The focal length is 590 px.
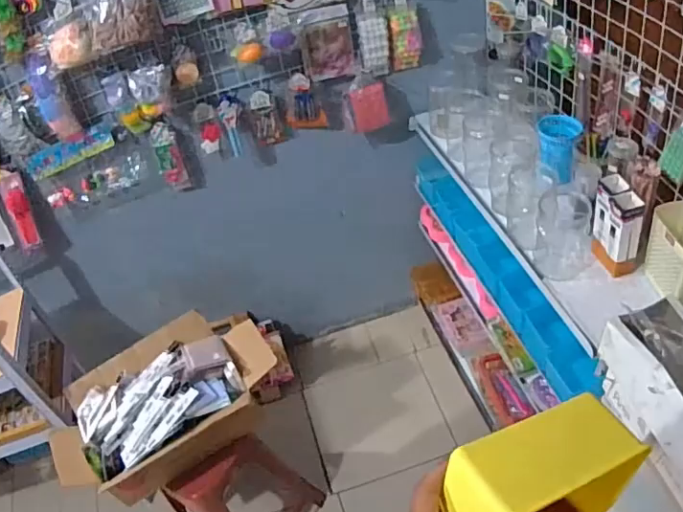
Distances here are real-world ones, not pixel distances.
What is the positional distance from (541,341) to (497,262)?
0.811 ft

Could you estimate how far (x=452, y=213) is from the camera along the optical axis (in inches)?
57.38

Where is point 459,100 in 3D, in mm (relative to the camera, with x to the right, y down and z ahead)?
(276, -377, 1371)

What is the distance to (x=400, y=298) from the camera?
2104 mm

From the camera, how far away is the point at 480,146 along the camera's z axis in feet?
3.930

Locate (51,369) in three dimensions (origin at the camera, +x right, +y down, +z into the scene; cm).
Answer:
(-84.8, 30.6, 153.3)

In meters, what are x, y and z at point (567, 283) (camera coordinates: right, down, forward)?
(0.420, 0.051, 1.047)

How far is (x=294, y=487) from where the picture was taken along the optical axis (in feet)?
5.383

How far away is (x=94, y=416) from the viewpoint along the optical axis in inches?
47.08

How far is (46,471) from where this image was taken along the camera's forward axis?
1852 millimetres

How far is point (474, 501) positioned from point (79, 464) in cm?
102.8

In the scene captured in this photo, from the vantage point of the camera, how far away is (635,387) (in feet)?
2.663

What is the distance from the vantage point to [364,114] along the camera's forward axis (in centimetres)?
149.9

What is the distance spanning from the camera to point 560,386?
1082 mm
